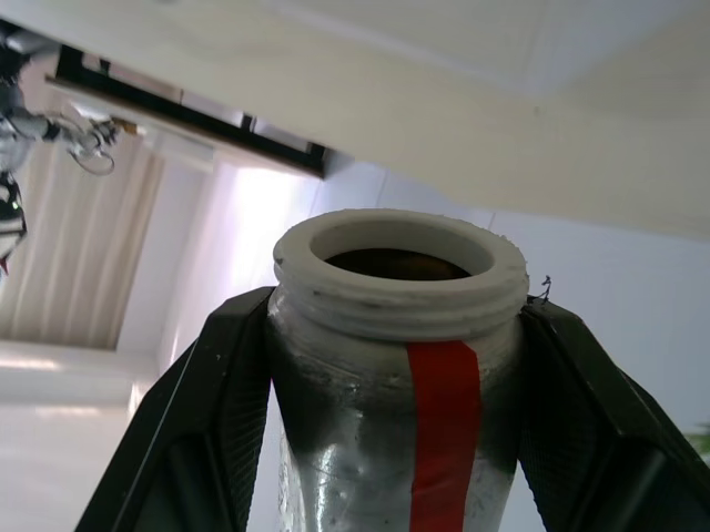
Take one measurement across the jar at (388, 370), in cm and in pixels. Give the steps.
Actual span ≈ 4.2 cm
Endpoints: (272, 370), (520, 370)
Span in pixels = 520 − 272 = 248 px
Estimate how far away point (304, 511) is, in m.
0.086
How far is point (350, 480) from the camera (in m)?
0.073
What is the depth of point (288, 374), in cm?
7.4
